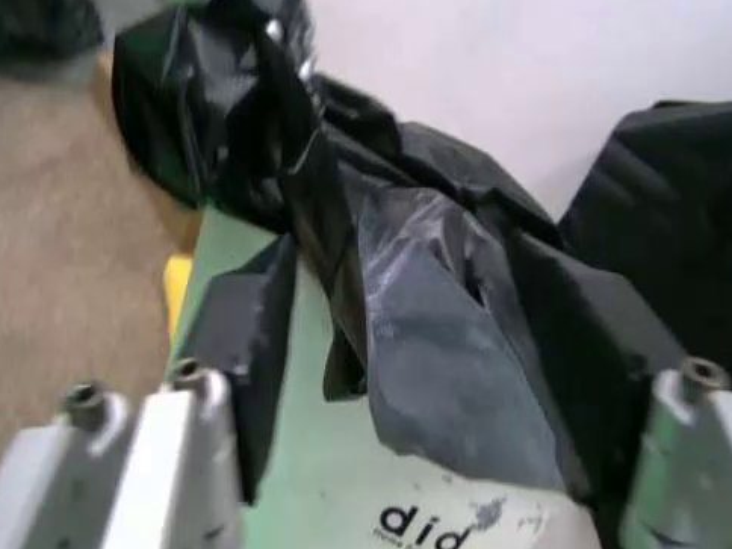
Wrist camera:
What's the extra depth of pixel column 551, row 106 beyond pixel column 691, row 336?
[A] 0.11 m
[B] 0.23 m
A
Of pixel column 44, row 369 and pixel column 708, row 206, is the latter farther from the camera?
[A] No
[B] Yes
A
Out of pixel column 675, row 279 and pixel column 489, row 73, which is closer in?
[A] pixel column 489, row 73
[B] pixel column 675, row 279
B
